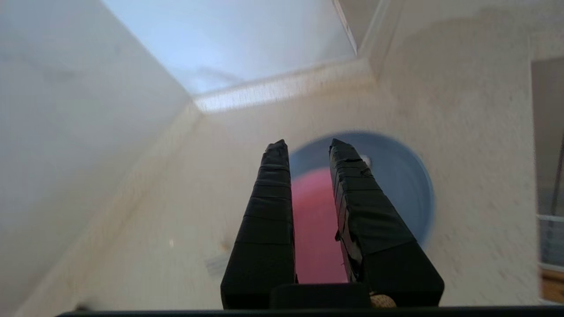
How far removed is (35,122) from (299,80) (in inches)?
18.17

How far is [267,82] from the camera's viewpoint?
1.788ft

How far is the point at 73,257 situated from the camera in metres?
0.518

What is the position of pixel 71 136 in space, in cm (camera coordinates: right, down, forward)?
(-38.7, -4.9, 52.9)

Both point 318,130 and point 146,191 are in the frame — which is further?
point 146,191

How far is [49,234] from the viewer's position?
50.5 centimetres

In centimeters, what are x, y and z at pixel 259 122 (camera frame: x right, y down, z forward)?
(-3.8, -7.5, 53.4)

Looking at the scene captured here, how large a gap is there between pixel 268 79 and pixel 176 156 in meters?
0.264

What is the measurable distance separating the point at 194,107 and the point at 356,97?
0.430 metres

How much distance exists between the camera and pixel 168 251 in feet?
1.401

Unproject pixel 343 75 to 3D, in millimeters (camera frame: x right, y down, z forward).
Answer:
(98, -137, 447)

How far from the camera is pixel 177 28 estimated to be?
1.770 feet

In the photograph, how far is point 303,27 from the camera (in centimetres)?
42.6

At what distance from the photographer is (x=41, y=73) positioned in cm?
49.6

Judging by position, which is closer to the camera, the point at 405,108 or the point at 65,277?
the point at 405,108

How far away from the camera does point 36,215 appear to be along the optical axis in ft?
1.618

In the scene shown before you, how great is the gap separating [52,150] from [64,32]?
0.217m

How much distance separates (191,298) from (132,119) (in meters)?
0.426

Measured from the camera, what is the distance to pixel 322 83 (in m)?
0.476

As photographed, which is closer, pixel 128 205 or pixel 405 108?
pixel 405 108

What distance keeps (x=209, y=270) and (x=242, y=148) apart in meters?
0.222
